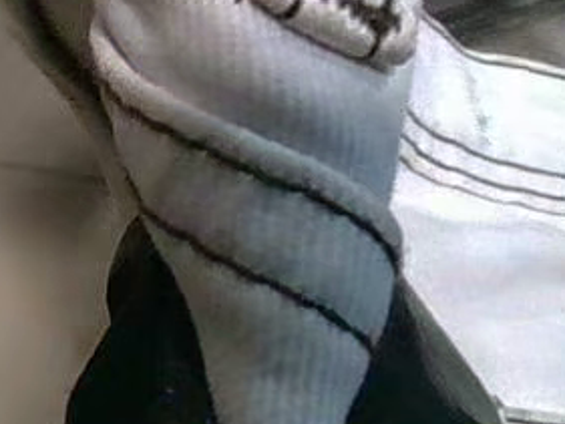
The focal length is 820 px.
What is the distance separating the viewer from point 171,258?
6.3 centimetres

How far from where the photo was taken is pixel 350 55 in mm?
61

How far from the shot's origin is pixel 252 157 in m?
0.06

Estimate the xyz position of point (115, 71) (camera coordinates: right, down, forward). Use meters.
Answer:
(-0.013, -0.011, 0.062)

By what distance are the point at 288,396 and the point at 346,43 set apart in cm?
2.5

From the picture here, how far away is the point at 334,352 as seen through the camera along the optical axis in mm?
59

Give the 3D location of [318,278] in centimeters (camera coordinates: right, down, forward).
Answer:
(0.2, 0.5, 5.8)

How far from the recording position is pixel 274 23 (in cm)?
5.8

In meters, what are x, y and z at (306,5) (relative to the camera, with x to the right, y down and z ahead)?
(0.002, -0.015, 0.058)

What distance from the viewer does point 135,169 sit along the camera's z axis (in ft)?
0.21

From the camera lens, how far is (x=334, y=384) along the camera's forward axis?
59 mm

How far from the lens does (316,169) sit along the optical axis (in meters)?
0.06

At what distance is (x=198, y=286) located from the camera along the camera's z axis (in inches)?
2.39
